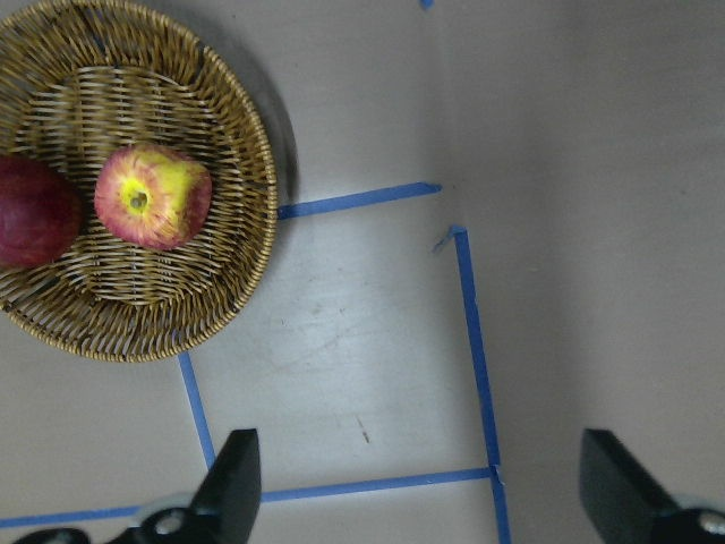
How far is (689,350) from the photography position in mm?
404

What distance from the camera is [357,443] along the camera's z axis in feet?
1.460

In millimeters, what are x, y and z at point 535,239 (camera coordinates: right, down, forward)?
(121, -23, 393)

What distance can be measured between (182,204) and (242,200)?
2.36 inches

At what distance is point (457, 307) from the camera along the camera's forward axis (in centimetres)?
41.0

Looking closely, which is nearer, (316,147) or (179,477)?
(316,147)

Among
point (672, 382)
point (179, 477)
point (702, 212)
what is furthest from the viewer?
point (179, 477)

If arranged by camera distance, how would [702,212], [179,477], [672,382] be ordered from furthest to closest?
[179,477] → [672,382] → [702,212]

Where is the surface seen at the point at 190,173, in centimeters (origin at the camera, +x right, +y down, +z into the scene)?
(-11.9, -6.4, 34.7)

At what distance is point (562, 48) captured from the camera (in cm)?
36.1

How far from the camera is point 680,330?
40.1cm

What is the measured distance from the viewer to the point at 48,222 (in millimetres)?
358

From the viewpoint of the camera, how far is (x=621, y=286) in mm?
397

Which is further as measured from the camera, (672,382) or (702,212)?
(672,382)

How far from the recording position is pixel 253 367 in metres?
0.436

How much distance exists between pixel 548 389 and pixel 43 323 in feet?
1.298

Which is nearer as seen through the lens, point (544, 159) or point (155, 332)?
point (544, 159)

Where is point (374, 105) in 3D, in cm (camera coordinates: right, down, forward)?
(0.2, -11.8, 37.9)

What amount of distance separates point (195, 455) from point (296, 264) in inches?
7.71

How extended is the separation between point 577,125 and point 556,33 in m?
0.063

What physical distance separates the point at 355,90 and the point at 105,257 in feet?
0.766

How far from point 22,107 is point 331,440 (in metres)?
0.352

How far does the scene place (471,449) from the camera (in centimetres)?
43.8
